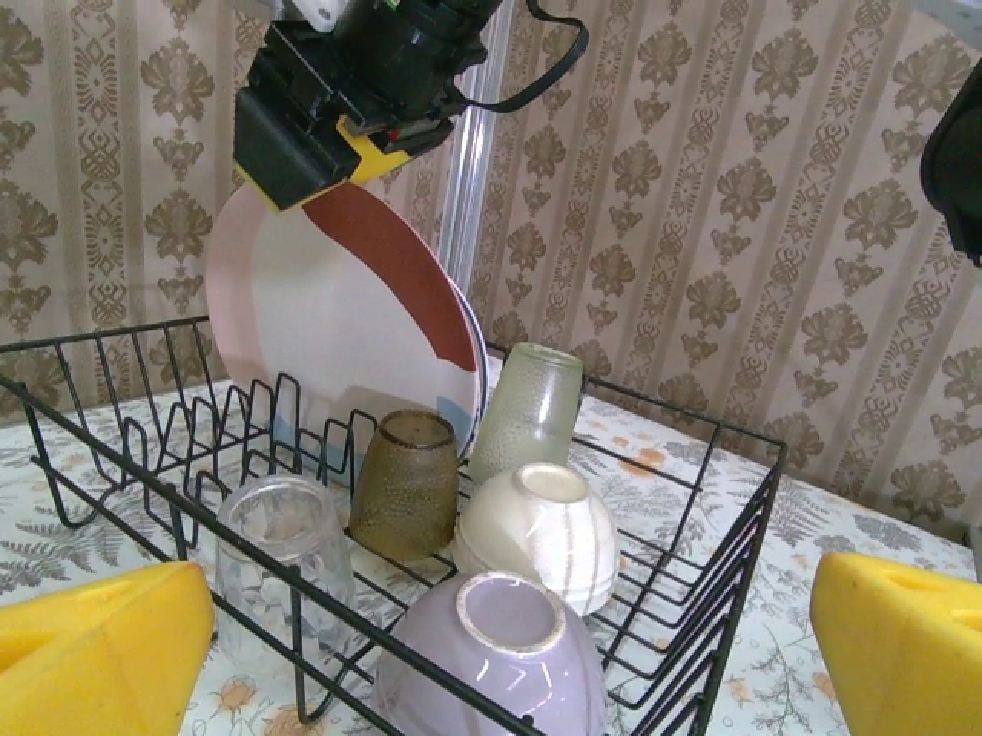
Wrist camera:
Operator: quick check: the cream bowl seen at (537, 522) to the left of gripper?
A) No
B) Yes
Robot: A
Operator: Should the gripper go up or down in the frame to approach the lilac bowl seen at (496, 629)?
A) down
B) up
Robot: A
Operator: Given the location of the cream bowl seen at (537, 522), what camera-frame translation (left/right, up/down, forward/back) would bring the lilac bowl seen at (496, 629) to it?
A) 0.03m right, then 0.02m down, then 0.10m forward
B) 0.03m right, then 0.02m up, then 0.10m forward
C) 0.03m left, then 0.02m up, then 0.10m forward
D) 0.03m left, then 0.02m down, then 0.10m forward
Robot: B
